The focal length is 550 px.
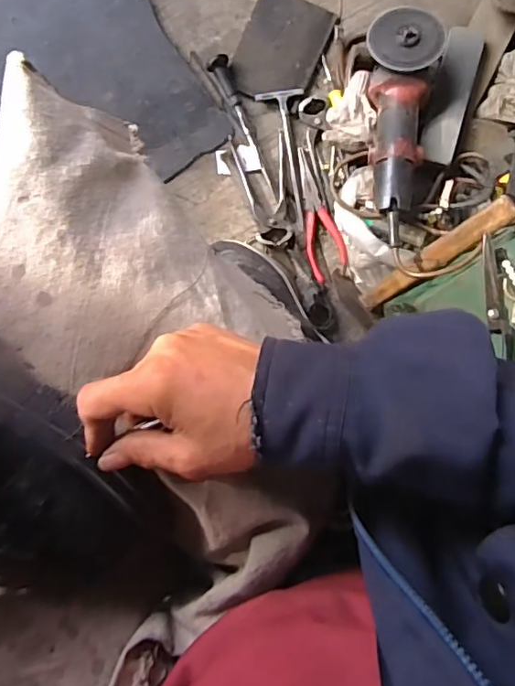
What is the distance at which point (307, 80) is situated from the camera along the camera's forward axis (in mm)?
725

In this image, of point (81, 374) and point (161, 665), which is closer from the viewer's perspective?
point (81, 374)

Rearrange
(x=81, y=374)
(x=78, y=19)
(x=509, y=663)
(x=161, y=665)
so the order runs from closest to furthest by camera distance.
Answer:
(x=509, y=663) < (x=81, y=374) < (x=161, y=665) < (x=78, y=19)

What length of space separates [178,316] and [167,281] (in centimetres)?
2.9

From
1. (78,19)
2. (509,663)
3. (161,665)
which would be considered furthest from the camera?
(78,19)

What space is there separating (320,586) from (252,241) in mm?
488

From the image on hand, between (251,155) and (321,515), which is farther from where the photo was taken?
(251,155)

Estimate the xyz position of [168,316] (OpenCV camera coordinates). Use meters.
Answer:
(-0.057, -0.017, 0.354)

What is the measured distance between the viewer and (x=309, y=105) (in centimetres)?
72.6

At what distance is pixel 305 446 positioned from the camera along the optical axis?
0.934 ft

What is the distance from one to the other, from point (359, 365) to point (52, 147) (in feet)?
0.82

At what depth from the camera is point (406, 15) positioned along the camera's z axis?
652 millimetres

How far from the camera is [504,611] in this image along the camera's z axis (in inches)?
10.19

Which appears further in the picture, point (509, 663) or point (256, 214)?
point (256, 214)

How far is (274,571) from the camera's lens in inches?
14.36

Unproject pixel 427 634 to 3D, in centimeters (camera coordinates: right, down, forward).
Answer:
(6.8, 11.6, 22.3)

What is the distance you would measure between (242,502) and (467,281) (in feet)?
1.33

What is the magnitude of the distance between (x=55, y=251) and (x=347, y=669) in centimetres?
27.8

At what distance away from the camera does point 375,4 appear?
73.1 centimetres

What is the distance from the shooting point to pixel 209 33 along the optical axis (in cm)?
72.1

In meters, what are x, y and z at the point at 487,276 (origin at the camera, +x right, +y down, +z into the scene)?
(0.256, -0.074, 0.609)

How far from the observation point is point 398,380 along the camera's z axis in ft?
0.91

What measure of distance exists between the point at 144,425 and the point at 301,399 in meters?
0.10
